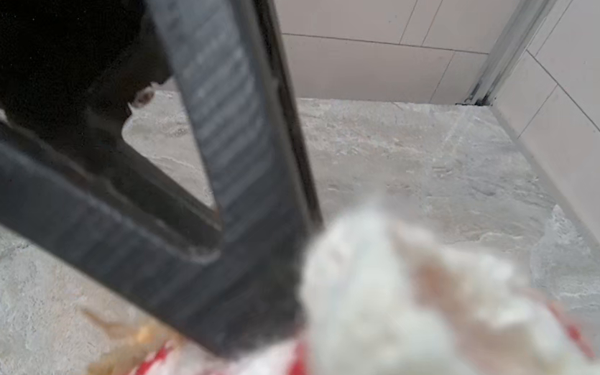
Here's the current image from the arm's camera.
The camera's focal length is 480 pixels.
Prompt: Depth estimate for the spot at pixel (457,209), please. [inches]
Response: Approximately 24.0 in.

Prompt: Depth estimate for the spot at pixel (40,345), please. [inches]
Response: Approximately 13.9 in.

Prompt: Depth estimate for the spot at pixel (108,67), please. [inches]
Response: Approximately 4.0 in.

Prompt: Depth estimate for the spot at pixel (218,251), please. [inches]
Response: Approximately 2.3 in.

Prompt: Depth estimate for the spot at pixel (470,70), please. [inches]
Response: Approximately 32.9 in.

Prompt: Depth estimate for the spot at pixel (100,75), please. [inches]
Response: Approximately 4.0 in.

